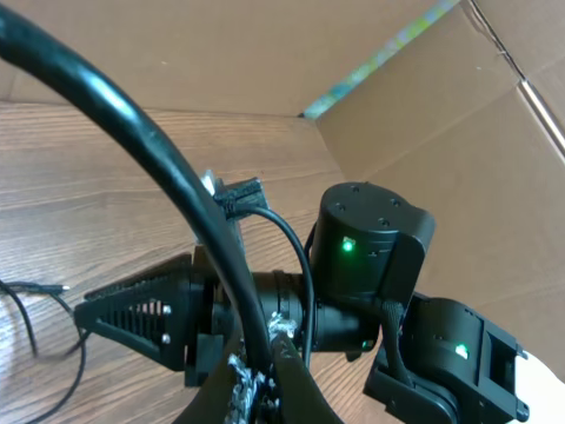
Q: the depth at the surface at <460, 404>? Use mm. A rough figure will do. Say it as you would aloud.
A: Two hundred twenty-eight millimetres.
Q: How far is the surface at <93, 170> away from the surface at <369, 318>? Use mm. A rough figure will do. Say it as you would aloud.
A: Four hundred sixty-three millimetres.
Q: Is the surface at <223, 81> less than 300 millimetres away from where the picture was taken? True or false?
A: False.
Q: I'd like to know the distance between the surface at <460, 404> and the surface at <250, 319>. Use mm. A rough figure will do. Say it as you would aloud.
A: Two hundred eleven millimetres.
Q: What's the camera depth reading for the surface at <28, 239>? Use mm. A rough figure will do. Say it as you would aloud.
A: Four hundred forty-seven millimetres.
Q: Do you think the surface at <369, 318> or the surface at <250, 319> is closer to the camera?
A: The surface at <250, 319>.
